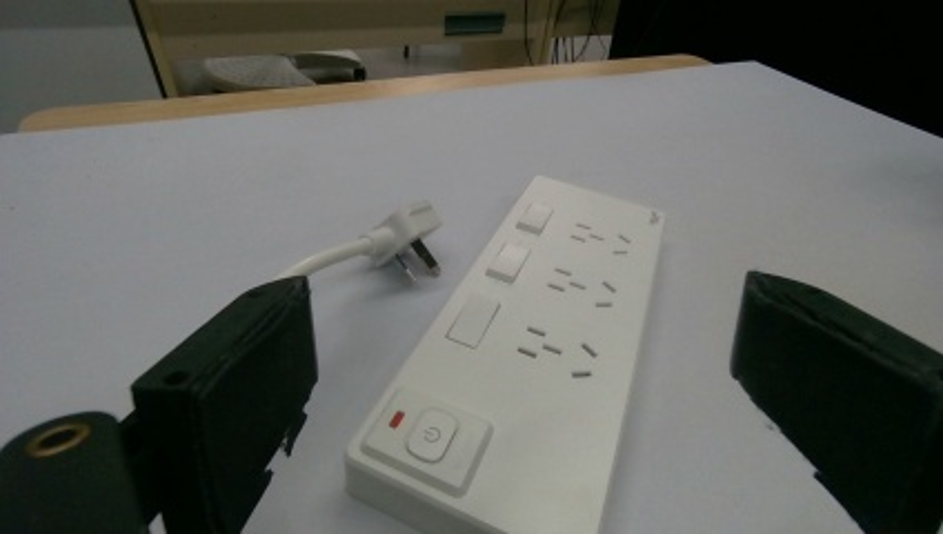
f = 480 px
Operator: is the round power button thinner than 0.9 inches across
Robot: Yes.
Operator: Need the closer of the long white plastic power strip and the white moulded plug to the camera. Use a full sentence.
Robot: Measured from the camera, the closer of the long white plastic power strip and the white moulded plug is the long white plastic power strip.
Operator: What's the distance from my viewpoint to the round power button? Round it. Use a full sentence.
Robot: From the lens, the round power button is about 6 inches away.
